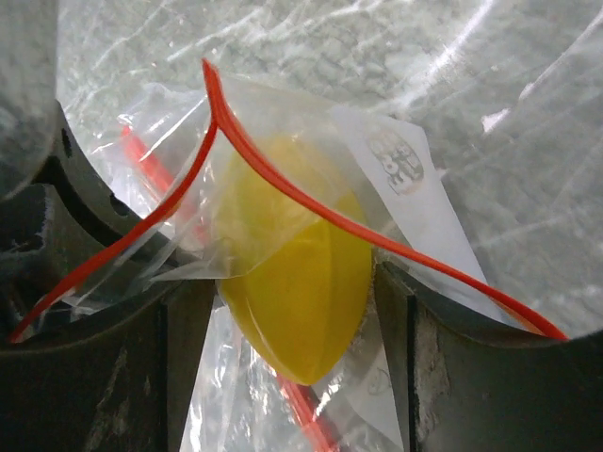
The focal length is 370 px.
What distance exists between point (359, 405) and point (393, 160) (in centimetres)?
10.2

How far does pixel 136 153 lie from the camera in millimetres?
259

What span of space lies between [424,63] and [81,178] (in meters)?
0.133

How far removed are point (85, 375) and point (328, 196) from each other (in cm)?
9.7

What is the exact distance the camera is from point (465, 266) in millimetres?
133

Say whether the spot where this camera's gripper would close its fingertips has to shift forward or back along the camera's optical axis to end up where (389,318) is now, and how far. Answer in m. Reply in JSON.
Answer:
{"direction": "back", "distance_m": 0.037}

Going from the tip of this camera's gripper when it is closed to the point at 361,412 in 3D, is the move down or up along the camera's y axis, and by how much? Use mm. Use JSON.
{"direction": "down", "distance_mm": 62}

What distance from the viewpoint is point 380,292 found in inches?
4.99

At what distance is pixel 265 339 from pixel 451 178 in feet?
0.304

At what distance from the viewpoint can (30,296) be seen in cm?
7.9

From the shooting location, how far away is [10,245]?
7.1 centimetres

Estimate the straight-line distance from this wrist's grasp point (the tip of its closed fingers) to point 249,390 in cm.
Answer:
8.2

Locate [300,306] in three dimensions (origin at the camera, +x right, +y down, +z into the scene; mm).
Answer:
(-3, 29, 131)

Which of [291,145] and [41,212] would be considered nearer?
[41,212]

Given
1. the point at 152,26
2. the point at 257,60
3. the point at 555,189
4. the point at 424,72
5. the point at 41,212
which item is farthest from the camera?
the point at 152,26

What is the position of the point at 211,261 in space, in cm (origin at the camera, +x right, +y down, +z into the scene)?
(-3.6, 1.4, 13.7)

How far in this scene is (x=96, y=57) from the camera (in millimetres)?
306

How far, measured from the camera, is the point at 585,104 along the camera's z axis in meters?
0.120

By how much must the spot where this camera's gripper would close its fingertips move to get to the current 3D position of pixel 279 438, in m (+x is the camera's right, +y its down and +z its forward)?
(-0.011, 0.085, 0.025)

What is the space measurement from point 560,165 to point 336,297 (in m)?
0.088

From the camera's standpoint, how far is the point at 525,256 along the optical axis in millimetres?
126

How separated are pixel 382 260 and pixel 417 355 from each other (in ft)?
0.203

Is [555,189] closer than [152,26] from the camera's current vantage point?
Yes

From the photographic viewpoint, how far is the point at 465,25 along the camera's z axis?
144mm

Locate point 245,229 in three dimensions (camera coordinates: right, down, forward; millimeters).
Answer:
(-23, 2, 134)

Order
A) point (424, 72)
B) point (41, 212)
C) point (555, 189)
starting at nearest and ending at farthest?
point (41, 212)
point (555, 189)
point (424, 72)
